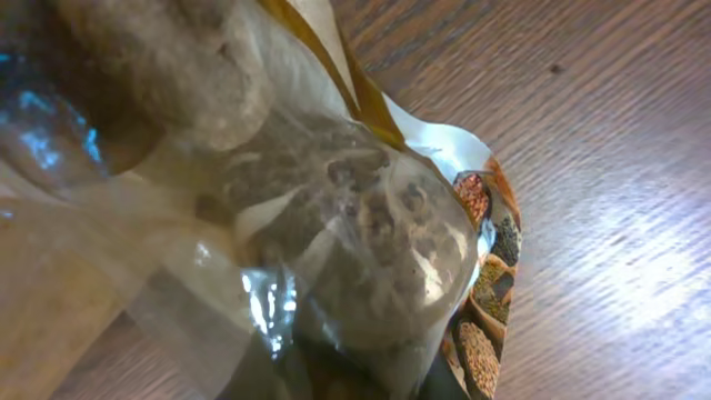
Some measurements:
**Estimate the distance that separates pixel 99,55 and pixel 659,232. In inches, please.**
6.6 in

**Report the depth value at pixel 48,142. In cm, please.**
11.1 cm

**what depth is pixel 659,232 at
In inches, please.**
4.0 in

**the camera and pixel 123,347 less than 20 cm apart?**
Yes

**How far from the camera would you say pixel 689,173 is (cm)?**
9.7 cm

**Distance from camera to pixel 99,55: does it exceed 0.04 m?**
Yes

